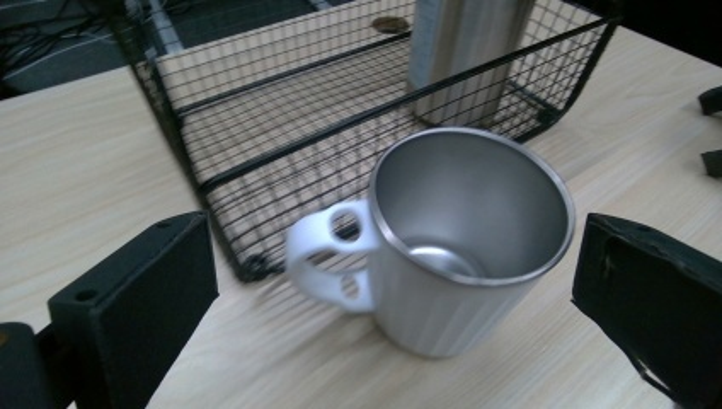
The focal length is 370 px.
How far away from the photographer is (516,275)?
195 millimetres

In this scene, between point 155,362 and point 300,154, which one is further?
point 300,154

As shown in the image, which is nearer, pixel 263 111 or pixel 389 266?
pixel 389 266

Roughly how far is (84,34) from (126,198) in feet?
6.218

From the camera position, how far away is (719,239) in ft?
0.887

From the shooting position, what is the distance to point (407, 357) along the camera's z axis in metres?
0.212

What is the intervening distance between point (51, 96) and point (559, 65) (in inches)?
21.08

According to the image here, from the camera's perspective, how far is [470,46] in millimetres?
267

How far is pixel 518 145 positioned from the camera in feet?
0.579

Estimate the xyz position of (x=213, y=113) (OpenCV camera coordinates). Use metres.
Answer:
(-0.140, -0.087, 0.349)

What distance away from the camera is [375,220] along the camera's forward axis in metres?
0.152

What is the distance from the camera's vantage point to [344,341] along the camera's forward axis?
21.8 cm

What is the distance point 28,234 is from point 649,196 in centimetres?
47.1

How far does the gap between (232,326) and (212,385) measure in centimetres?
3.3

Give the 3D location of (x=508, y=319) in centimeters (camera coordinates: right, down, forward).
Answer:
(9.0, 7.0, 22.6)

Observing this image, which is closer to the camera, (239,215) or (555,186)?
(555,186)

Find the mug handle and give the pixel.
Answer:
[329,256]

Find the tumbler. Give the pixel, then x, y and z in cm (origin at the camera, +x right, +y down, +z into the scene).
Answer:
(467,51), at (7.8, -11.2, 27.0)

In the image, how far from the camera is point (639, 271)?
68 millimetres

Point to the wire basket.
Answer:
(256, 128)
